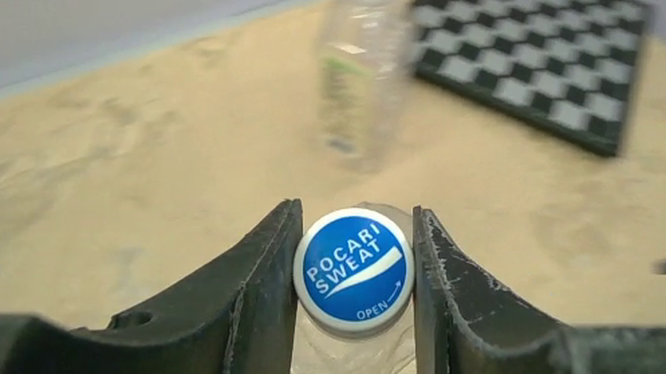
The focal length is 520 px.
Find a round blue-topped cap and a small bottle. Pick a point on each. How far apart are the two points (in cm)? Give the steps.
Round blue-topped cap: at (353, 258), depth ~ 12.0 cm
Small bottle: at (365, 43), depth ~ 43.3 cm
Gap across the image ~ 10.1 cm
Depth gap = 43.3 - 12.0 = 31.3 cm
Distance = sqrt(gap across the image**2 + depth gap**2) = sqrt(10.1**2 + 31.3**2) = 32.9 cm
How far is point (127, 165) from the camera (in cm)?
53.9
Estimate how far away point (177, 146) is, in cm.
56.0
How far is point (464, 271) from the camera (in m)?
0.095
